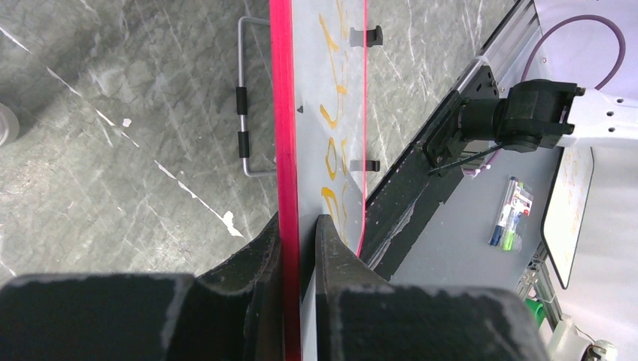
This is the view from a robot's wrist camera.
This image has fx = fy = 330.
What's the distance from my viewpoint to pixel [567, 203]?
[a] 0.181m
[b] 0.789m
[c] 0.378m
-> b
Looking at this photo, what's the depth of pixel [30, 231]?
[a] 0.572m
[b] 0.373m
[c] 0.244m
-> c
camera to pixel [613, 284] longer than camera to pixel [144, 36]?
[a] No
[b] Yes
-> b
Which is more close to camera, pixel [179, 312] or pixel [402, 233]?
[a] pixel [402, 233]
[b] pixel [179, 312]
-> b
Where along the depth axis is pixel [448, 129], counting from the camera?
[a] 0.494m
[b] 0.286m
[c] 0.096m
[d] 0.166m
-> a
